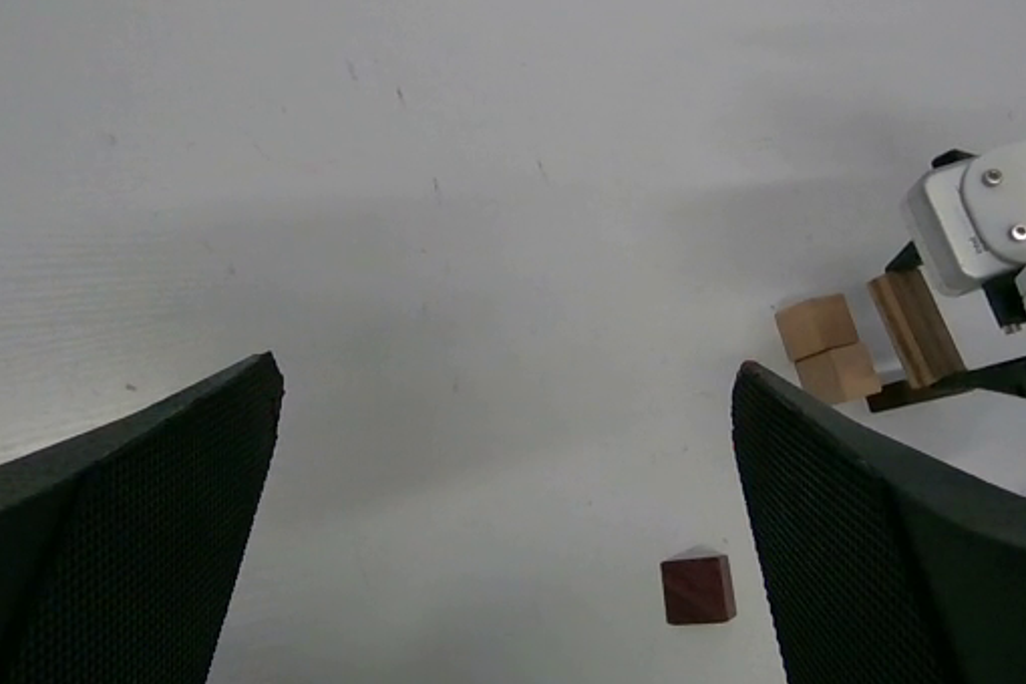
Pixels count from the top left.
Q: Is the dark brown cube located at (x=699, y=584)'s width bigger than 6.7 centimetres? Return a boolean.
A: False
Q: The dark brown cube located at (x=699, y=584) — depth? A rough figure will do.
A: 39 centimetres.
